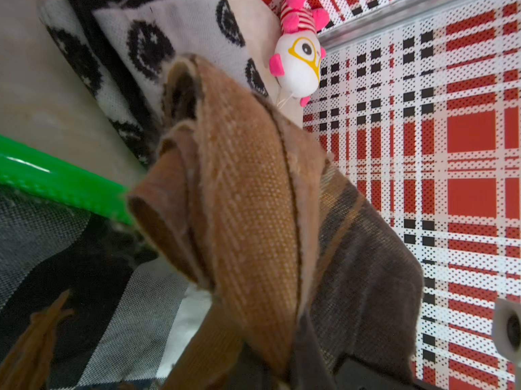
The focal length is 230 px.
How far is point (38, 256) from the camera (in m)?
0.18
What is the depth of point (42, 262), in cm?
18.5
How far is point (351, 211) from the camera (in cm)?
17.3
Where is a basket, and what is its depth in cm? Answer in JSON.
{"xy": [37, 170], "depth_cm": 14.2}
